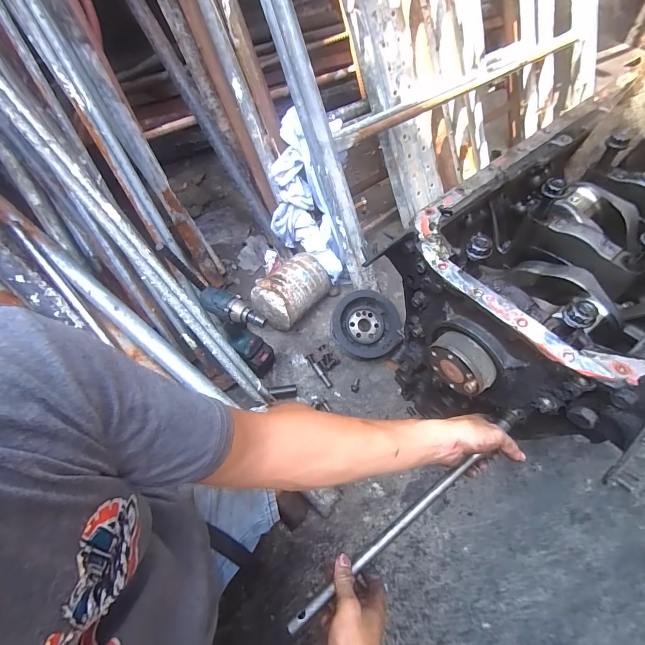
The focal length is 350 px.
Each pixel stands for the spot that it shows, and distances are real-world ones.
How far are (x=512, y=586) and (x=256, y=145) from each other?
116.2 cm

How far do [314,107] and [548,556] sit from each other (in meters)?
1.055

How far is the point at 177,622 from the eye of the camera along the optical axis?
1.159ft

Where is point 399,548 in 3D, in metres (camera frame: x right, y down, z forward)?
(0.157, 0.463, 0.709)

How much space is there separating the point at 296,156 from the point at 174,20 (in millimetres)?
460

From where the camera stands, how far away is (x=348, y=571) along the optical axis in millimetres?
411

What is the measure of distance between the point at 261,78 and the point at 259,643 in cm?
117.1

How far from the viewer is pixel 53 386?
212 mm

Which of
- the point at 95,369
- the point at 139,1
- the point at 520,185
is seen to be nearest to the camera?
the point at 95,369

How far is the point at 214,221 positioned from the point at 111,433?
120.8cm

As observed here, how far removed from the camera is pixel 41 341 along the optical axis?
0.219 meters

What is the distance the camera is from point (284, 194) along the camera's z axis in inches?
36.56

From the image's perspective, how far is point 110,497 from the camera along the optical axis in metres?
0.252

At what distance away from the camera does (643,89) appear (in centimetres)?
48.3

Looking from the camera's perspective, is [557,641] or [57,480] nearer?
[57,480]

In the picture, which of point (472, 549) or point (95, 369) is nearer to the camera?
point (95, 369)

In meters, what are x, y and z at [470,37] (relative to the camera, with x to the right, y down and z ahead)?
(0.439, -0.846, 1.030)

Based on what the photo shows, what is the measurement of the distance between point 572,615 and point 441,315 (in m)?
0.624

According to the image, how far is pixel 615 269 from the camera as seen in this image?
45.7 cm

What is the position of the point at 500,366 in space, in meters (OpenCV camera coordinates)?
(0.232, 0.057, 0.451)

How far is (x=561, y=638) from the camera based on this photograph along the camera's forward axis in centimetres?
61.4

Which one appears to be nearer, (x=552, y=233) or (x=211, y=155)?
(x=552, y=233)

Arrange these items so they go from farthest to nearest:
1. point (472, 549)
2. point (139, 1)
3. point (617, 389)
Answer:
point (139, 1), point (472, 549), point (617, 389)
